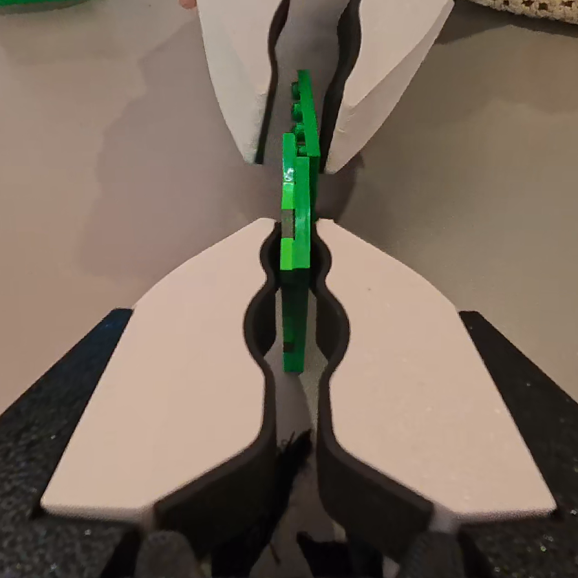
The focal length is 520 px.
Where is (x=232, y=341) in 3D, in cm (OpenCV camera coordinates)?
(-1.0, 0.8, 8.9)

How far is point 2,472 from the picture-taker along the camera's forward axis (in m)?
0.069

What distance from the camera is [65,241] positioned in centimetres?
18.8

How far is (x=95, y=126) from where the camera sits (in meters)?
0.215

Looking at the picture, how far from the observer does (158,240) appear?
19.0 centimetres

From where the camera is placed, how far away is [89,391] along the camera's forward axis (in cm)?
8.0

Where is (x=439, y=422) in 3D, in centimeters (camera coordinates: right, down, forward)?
(2.1, 1.9, 7.6)

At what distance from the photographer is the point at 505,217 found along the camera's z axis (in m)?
0.200

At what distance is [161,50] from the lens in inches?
9.46

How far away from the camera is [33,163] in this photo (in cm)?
20.5

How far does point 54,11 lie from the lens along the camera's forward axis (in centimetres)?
25.0

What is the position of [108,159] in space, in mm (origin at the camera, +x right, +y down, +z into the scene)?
(-73, -53, 207)
